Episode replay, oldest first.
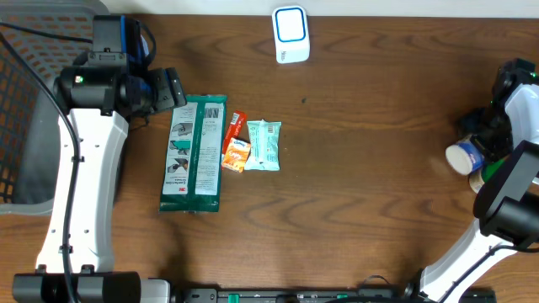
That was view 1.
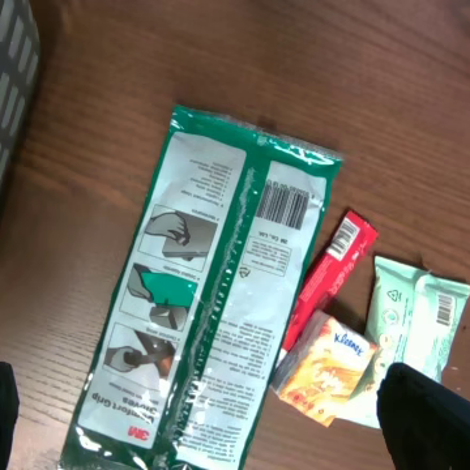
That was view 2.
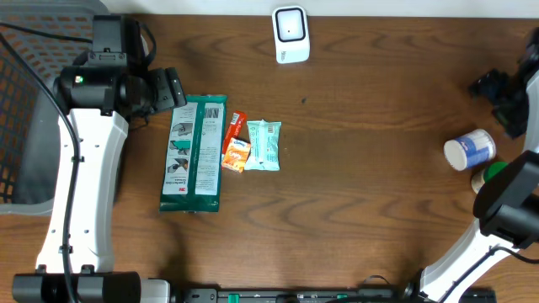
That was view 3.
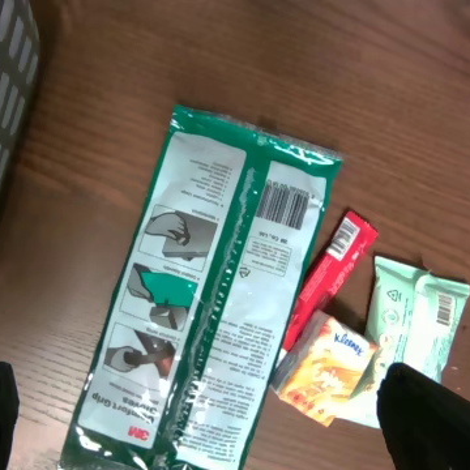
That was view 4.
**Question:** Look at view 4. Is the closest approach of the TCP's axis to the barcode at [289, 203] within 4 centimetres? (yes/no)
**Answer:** no

